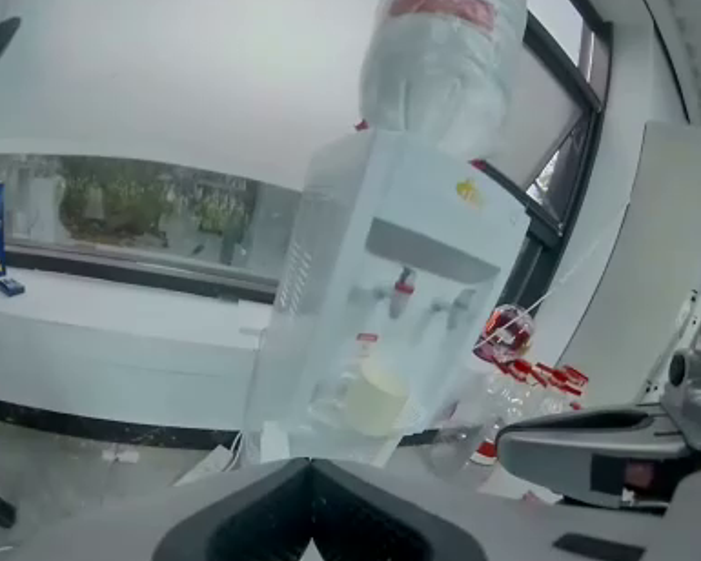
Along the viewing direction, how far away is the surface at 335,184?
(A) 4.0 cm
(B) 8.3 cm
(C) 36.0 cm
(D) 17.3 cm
(C) 36.0 cm

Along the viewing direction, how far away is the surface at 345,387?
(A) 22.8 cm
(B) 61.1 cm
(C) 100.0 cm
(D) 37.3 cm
(D) 37.3 cm

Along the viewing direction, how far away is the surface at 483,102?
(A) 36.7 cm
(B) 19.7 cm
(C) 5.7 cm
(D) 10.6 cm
(A) 36.7 cm

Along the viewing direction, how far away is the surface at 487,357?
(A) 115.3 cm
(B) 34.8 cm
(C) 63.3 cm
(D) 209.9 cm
(A) 115.3 cm

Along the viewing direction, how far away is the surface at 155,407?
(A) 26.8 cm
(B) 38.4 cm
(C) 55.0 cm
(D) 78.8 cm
(C) 55.0 cm

